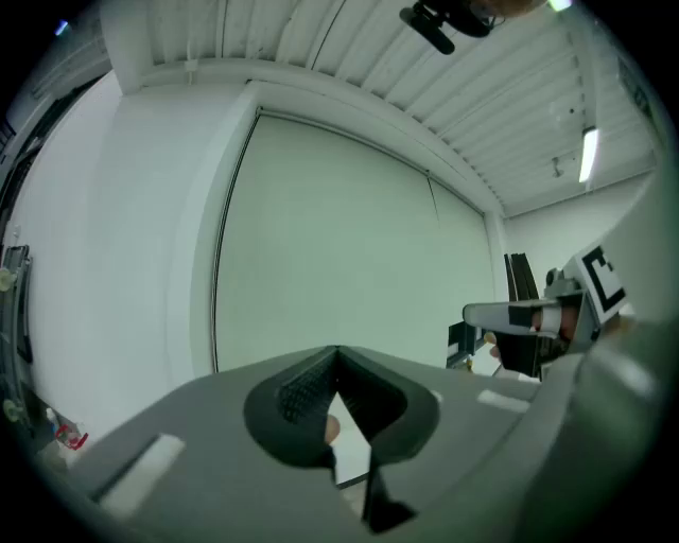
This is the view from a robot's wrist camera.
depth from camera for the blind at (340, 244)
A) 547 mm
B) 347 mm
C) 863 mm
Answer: C
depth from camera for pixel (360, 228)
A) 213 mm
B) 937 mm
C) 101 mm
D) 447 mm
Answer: B
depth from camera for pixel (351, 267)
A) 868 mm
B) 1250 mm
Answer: A
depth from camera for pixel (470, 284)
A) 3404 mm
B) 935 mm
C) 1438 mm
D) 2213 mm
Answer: C
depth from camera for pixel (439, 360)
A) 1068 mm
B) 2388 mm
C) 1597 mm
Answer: A
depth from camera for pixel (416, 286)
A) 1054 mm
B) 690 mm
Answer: A
